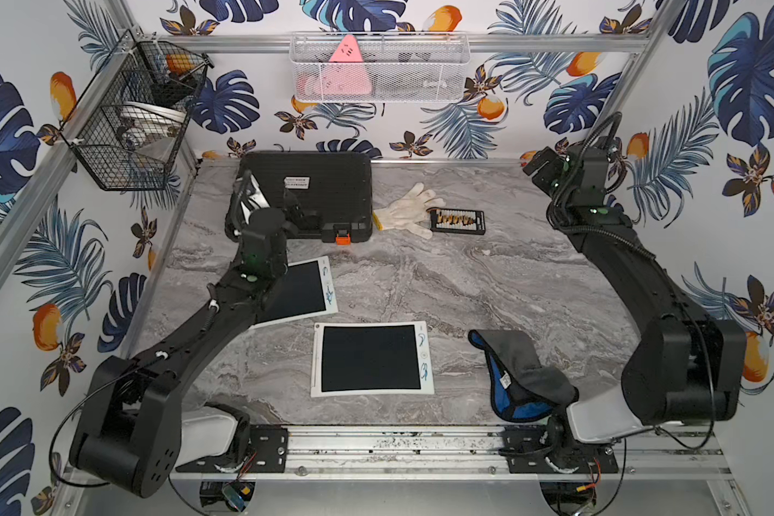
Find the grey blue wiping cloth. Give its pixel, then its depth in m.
(522, 388), 0.813 m
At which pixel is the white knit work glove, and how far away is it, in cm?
(410, 212), 112.1 cm
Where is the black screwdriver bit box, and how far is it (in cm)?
(473, 222), 108.4 cm
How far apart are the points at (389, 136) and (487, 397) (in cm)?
74.1
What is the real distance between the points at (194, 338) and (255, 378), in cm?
40.4
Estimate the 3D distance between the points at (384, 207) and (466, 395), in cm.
51.3
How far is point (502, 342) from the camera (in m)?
0.876
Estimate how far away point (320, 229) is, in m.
1.008
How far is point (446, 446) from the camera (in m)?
0.771
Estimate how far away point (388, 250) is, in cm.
104.7
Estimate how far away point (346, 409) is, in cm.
81.0
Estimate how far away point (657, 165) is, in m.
0.941
